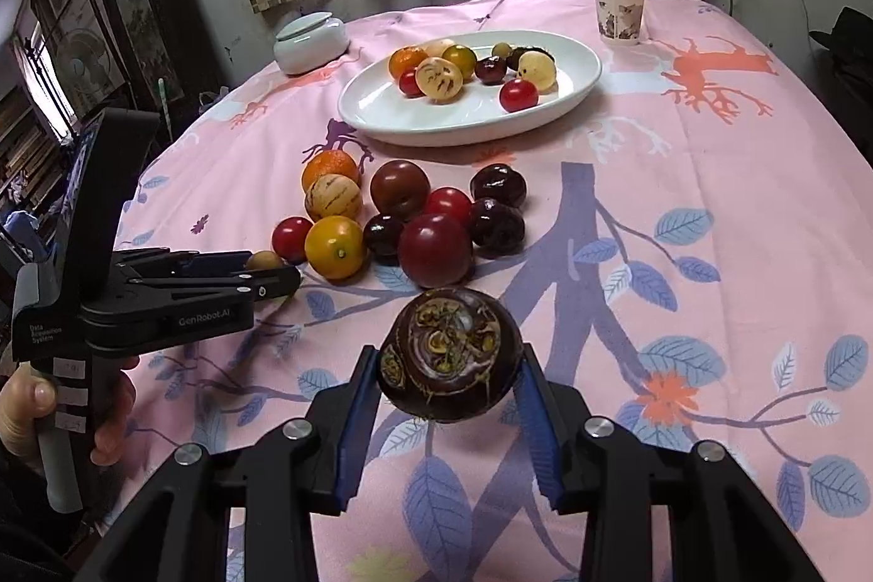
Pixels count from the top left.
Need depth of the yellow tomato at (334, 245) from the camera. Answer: 8.3 inches
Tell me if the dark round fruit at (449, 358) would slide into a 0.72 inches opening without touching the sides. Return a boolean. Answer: false
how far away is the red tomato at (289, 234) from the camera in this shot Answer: 9.5 inches
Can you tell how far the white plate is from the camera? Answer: 14.9 inches
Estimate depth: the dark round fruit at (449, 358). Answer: 4.0 inches
